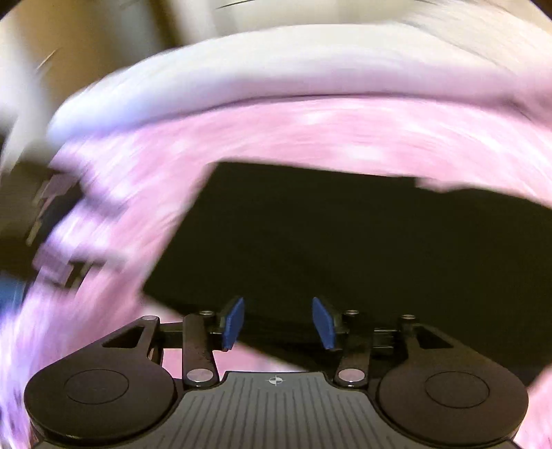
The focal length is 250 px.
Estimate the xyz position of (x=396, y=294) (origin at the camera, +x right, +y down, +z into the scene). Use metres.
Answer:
(0.115, 0.053, 0.211)

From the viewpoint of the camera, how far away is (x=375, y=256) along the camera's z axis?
0.237 metres

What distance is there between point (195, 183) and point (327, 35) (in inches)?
16.19

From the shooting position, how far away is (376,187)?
0.284 meters

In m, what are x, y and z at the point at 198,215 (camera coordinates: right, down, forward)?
(-0.093, -0.027, 0.312)

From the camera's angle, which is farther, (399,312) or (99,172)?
(99,172)

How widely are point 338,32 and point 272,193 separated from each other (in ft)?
1.335

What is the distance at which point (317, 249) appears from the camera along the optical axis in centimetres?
25.4

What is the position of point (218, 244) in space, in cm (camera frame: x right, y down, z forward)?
(-5.9, 0.8, 28.0)

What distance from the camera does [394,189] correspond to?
27.8 cm

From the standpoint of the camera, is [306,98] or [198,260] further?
[306,98]

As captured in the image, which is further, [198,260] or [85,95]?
[85,95]

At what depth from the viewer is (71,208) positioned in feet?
1.322

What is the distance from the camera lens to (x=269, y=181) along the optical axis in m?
0.320

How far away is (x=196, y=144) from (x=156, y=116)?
0.218 m

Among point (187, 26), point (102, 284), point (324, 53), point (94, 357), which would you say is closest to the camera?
point (94, 357)

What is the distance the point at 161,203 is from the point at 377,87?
46.2cm

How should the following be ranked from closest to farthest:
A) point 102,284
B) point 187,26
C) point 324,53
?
point 102,284
point 324,53
point 187,26

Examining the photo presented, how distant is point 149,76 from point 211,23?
138.6 cm

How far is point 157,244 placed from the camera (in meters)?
0.296

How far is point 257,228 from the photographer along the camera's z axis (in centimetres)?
28.2

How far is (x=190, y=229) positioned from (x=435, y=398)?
0.297 meters

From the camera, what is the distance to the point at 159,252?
289 millimetres
